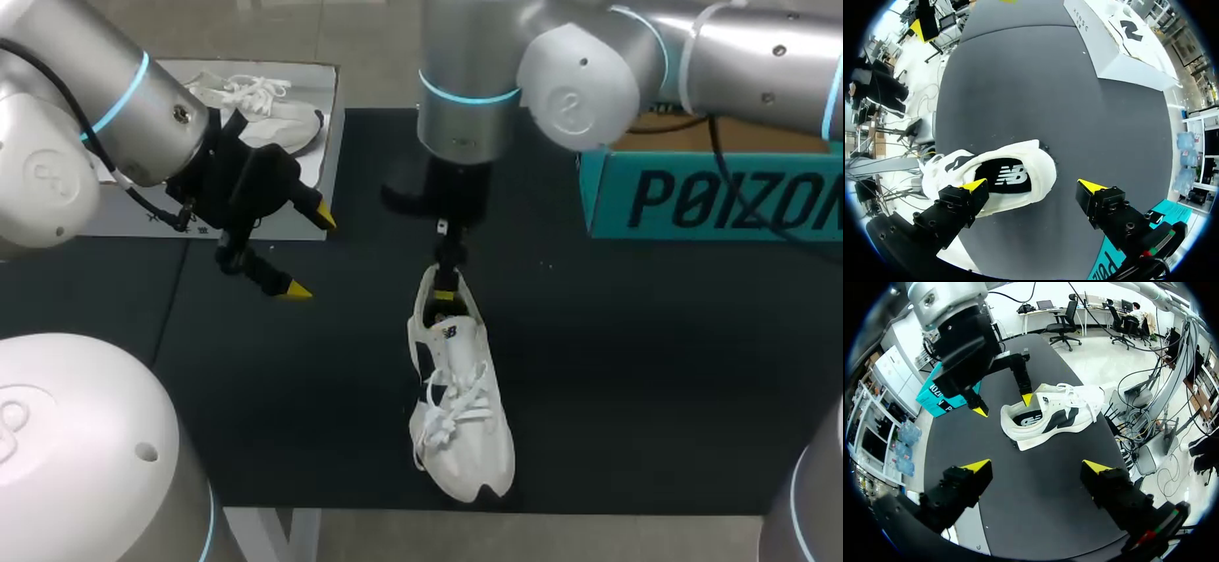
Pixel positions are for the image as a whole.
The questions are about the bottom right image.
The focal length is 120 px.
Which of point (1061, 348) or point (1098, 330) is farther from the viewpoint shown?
point (1098, 330)

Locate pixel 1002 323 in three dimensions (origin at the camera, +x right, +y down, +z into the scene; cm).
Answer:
(-81.5, -240.7, 230.2)

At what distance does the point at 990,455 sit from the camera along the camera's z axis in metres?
0.321

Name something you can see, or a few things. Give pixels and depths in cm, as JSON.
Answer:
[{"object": "shoe", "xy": [1055, 413], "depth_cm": 26.0}, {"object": "teal box", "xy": [937, 396], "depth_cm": 38.1}]

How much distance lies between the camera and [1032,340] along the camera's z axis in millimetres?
713

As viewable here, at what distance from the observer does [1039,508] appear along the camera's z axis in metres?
0.226

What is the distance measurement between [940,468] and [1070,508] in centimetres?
43.3

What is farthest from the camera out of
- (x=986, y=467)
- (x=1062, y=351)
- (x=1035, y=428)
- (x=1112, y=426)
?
(x=1062, y=351)

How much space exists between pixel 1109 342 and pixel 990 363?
3.039 m

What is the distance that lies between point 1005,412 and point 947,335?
0.192m

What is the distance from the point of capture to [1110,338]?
2107mm

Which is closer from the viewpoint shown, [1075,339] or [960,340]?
[960,340]

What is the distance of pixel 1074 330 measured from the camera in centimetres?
173.4

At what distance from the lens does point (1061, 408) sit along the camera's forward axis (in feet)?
0.864

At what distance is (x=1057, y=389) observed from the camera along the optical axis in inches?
10.80

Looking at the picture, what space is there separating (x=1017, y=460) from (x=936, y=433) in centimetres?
40.8

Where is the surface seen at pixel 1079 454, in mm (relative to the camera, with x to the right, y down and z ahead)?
(109, 86, 280)

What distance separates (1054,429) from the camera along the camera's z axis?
0.299 m
